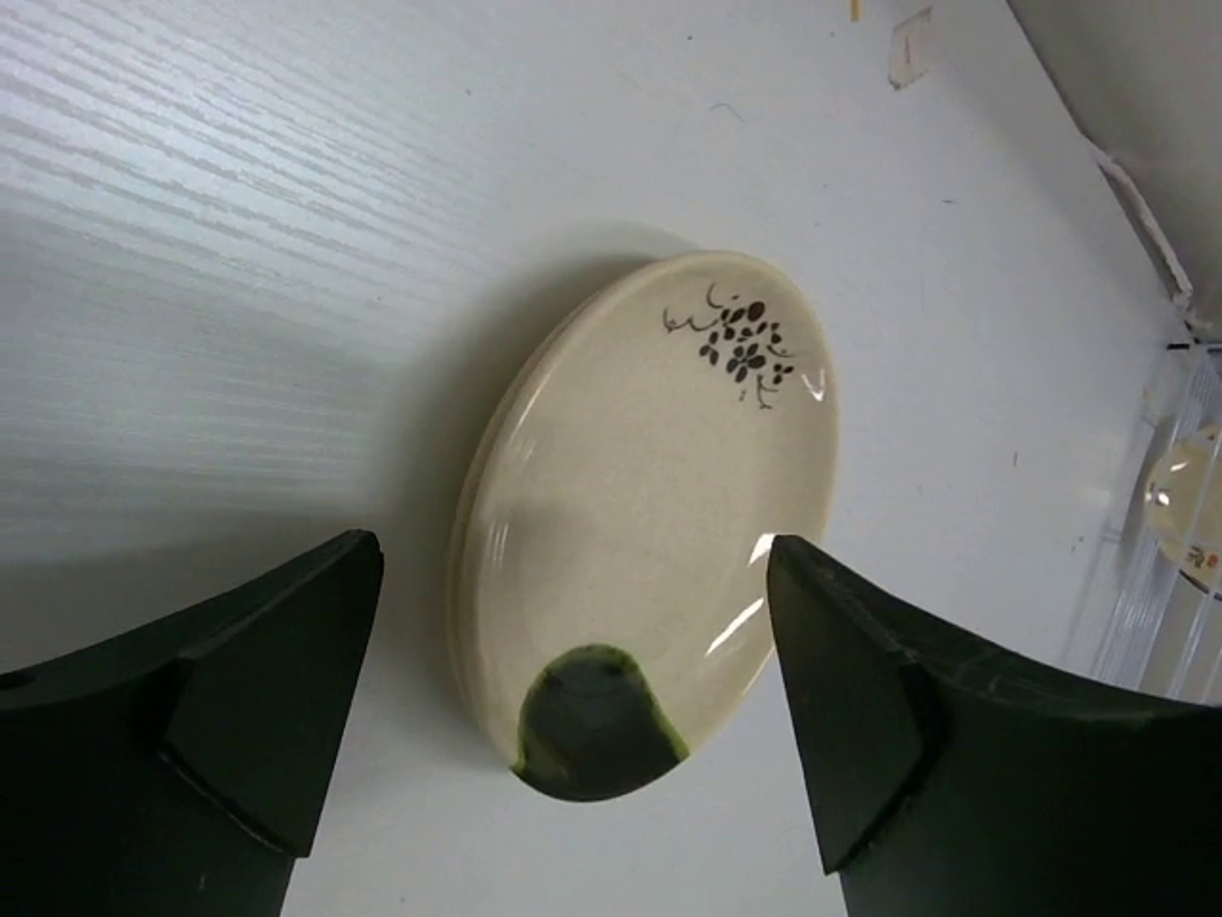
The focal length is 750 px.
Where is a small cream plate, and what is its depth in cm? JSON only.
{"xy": [659, 438], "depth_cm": 21.5}
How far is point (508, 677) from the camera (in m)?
0.185
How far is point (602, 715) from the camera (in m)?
0.210
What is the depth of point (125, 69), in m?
0.116
